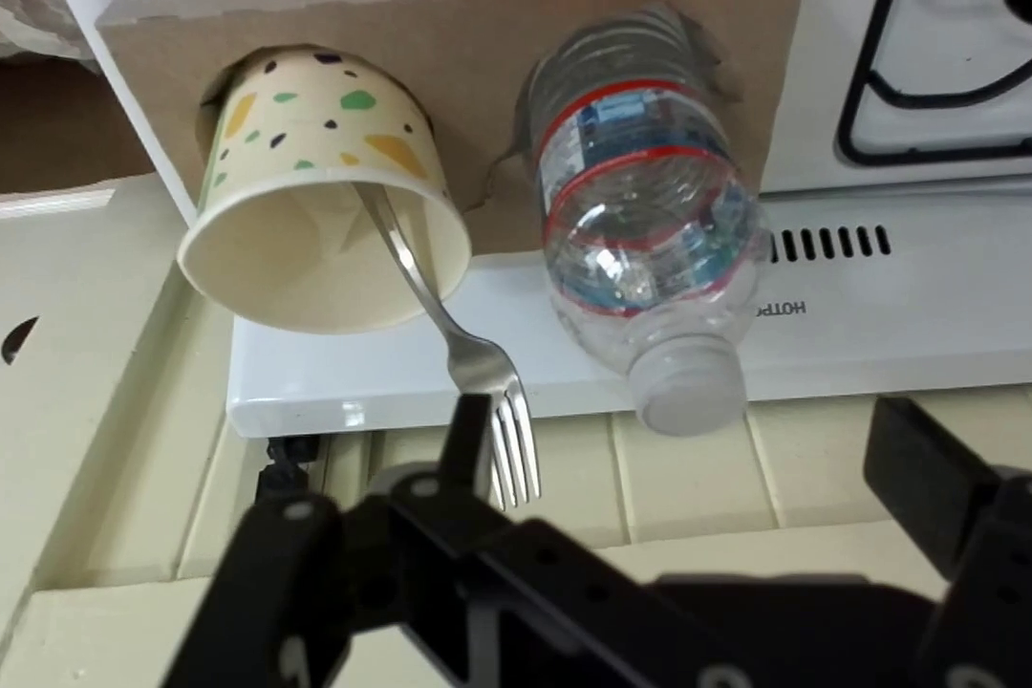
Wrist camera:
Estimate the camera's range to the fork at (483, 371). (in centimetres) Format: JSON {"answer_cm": 25.8}
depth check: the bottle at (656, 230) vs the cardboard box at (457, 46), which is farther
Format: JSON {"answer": "cardboard box"}
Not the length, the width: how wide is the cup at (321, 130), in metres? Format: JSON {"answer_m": 0.082}
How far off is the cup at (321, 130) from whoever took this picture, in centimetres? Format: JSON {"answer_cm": 20.6}
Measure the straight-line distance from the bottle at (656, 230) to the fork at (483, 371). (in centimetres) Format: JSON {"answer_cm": 10.1}
